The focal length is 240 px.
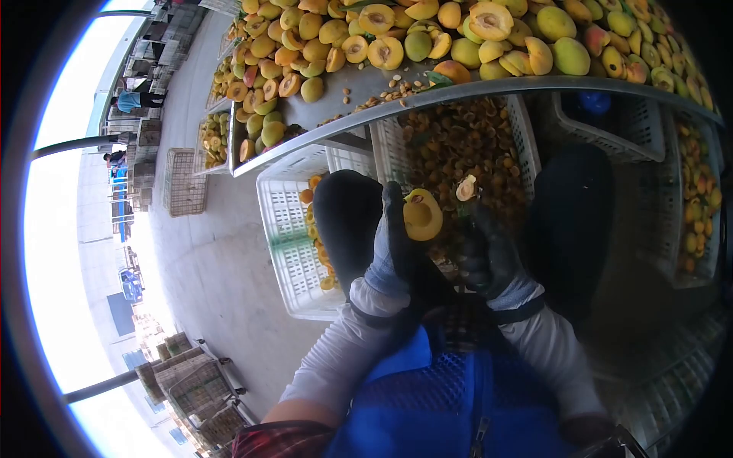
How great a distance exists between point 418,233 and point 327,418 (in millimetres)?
256

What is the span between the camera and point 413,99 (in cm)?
30.7

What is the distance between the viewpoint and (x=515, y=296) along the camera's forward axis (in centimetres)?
24.3

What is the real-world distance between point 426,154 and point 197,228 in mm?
2275

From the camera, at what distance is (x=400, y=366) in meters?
0.257

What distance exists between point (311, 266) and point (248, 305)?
0.879 meters

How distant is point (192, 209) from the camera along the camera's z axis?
151.1 cm

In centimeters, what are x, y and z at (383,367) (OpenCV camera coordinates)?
(0.1, 18.1, 27.9)

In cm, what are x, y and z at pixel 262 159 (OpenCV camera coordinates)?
(-27.7, -16.9, 46.9)

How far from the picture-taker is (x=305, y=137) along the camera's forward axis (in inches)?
15.76

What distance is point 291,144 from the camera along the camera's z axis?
42.3cm

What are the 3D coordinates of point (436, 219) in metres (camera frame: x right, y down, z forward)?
(0.070, -0.018, 0.300)

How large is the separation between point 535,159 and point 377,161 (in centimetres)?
35.9

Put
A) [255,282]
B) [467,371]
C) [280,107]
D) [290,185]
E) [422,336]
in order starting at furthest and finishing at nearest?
1. [255,282]
2. [290,185]
3. [280,107]
4. [422,336]
5. [467,371]

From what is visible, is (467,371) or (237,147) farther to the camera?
(237,147)

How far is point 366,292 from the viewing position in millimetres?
287

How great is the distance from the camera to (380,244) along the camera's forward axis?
11.14 inches

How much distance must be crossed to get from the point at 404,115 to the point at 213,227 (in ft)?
5.714

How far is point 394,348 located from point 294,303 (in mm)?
615

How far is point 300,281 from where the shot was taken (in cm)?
83.8

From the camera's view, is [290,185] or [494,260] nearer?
[494,260]

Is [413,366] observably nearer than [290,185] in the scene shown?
Yes

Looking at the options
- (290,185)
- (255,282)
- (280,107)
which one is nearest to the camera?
(280,107)
